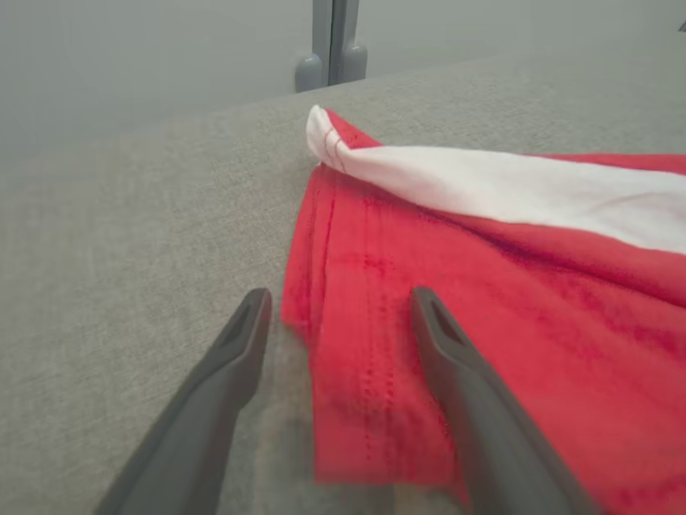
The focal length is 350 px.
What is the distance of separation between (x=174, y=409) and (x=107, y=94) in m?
0.461

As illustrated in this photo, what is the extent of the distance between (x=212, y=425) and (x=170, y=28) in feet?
1.480

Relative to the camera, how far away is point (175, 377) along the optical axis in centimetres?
10.0

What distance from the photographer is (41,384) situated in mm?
96

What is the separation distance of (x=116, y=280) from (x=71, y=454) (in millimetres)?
54

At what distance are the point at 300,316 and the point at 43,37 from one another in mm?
418

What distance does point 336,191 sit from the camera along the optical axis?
136 millimetres

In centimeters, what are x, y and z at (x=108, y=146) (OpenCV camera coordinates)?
(-10.8, -5.2, 16.4)

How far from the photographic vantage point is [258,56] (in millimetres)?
445

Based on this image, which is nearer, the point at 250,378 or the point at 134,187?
the point at 250,378

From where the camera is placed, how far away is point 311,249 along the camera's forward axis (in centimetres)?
12.4

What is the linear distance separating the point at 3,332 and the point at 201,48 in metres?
0.410

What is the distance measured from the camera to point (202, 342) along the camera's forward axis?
0.107m

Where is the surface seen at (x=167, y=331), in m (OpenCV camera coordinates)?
(-0.055, 0.023, 0.109)

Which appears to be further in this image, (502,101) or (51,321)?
(502,101)

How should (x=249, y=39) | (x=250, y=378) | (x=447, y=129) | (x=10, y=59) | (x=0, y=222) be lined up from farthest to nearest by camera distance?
(x=249, y=39), (x=10, y=59), (x=447, y=129), (x=0, y=222), (x=250, y=378)

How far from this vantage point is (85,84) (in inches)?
14.91

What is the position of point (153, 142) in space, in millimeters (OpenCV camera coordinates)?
(-89, -54, 167)

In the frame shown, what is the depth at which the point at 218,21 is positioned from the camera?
39.2 cm

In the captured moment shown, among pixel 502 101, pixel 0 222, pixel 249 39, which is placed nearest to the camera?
pixel 0 222

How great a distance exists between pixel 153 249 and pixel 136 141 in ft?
0.234

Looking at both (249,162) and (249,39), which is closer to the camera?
(249,162)

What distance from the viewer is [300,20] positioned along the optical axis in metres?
0.413
